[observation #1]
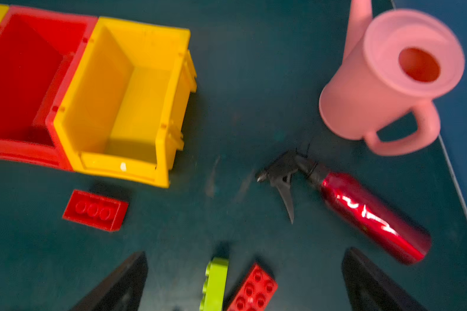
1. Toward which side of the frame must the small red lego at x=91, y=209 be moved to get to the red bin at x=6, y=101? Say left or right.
left
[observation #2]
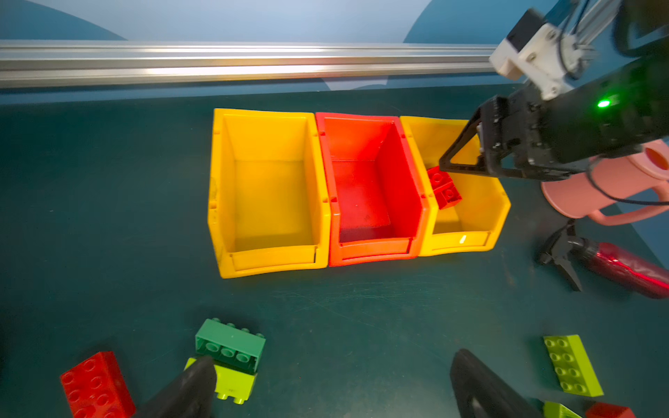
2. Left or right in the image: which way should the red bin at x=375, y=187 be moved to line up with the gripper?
left
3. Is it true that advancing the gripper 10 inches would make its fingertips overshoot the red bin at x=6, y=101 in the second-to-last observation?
yes
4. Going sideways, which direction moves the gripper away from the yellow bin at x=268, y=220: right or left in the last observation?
right
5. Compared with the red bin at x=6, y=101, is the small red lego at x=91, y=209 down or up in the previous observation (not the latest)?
down
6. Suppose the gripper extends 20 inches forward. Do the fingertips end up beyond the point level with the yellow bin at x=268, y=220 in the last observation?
yes
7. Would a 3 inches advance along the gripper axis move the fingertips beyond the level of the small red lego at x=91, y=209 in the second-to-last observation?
no
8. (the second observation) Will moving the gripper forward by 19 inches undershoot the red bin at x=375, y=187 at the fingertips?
no
